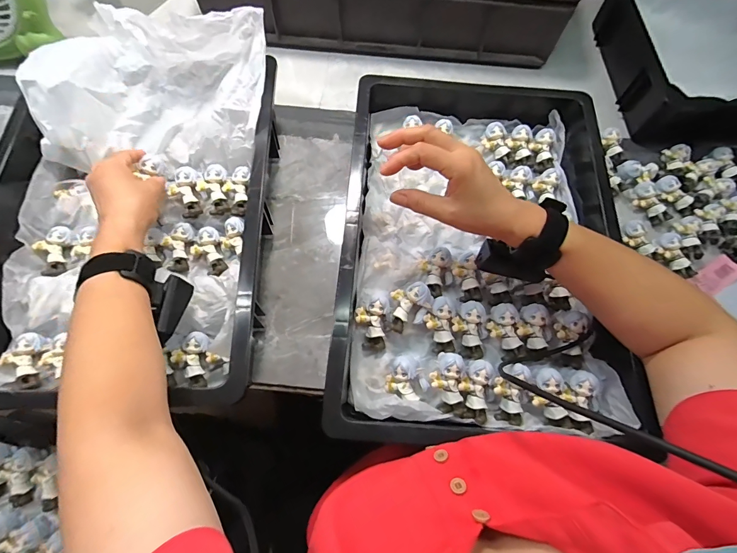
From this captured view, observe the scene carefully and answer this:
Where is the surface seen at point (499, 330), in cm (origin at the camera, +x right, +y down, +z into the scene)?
(14.0, 5.9, 38.6)

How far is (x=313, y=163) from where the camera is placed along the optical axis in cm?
51.1

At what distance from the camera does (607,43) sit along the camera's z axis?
1.713ft

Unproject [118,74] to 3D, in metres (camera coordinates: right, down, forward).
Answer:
(-0.311, -0.251, 0.446)

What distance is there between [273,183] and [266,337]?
21.2cm

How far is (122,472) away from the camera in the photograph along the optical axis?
8.44 inches

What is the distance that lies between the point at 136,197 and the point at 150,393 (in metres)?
0.193

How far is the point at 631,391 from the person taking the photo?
0.325m

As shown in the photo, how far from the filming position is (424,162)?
315mm

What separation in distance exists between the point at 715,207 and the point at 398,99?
404 millimetres

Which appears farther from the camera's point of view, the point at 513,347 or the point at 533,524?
the point at 513,347

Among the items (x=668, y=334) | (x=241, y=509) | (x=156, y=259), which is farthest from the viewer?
(x=156, y=259)

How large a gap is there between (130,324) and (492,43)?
1.961 ft

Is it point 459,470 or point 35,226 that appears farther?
point 35,226

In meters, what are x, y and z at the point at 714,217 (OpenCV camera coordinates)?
(0.404, -0.069, 0.419)

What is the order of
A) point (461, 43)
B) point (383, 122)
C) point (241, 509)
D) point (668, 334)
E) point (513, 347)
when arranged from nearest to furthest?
point (241, 509), point (668, 334), point (513, 347), point (383, 122), point (461, 43)

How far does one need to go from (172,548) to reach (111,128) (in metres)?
0.458

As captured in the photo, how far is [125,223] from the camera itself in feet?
1.080

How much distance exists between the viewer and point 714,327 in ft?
0.925

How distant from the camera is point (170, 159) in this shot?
446mm

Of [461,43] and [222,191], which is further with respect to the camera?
[461,43]

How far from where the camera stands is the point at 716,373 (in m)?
0.266

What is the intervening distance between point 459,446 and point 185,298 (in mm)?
299
